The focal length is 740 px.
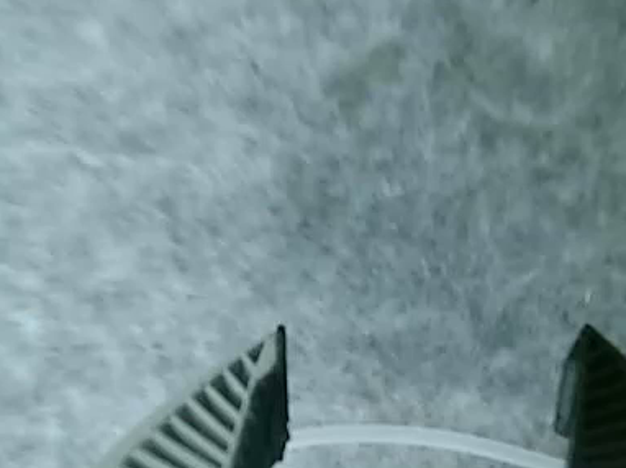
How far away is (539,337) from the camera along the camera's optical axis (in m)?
0.140

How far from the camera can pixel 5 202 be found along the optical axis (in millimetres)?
148

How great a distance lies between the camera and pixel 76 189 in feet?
0.478

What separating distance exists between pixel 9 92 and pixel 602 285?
11.7 cm

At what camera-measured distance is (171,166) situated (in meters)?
0.143

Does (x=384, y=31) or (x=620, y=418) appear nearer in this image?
(x=620, y=418)

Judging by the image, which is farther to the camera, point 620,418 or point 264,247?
point 264,247

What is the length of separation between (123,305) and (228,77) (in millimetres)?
49

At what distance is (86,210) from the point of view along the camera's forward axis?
0.146 m

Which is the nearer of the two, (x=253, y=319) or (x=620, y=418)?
(x=620, y=418)

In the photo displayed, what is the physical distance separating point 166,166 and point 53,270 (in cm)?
3.1

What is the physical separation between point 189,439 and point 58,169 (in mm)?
67

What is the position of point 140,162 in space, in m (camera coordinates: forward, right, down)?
(0.144, -0.032, -0.013)

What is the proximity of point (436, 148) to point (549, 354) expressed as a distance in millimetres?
45

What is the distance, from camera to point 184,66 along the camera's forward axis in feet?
0.461

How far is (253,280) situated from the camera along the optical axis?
0.144 meters

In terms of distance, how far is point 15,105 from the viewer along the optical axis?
0.145 meters

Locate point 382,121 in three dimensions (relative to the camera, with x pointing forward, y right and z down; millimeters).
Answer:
(138, 13, -21)

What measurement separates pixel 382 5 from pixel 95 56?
0.175ft

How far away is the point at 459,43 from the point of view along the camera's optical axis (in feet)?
0.444

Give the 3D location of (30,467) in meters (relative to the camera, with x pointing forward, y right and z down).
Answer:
(0.155, -0.058, 0.048)
